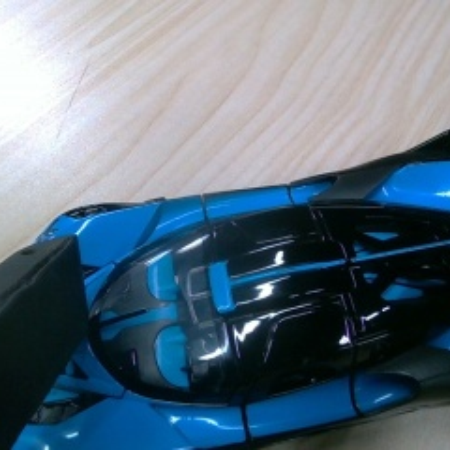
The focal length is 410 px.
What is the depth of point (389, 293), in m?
0.092
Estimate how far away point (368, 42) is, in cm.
18.5
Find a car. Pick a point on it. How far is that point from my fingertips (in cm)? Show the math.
Where the fingertips would meet: at (272, 252), depth ≈ 11.4 cm
Car: at (280, 295), depth ≈ 8.8 cm
Forward = object depth - fingertip depth = 8.8 - 11.4 = -2.6 cm
Right of the fingertips ≈ -0.1 cm
Down from the fingertips ≈ 0.8 cm
Total distance = sqrt(forward^2 + right^2 + down^2) = sqrt((-2.6)^2 + (-0.1)^2 + 0.8^2) = 2.7 cm
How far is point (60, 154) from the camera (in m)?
0.149
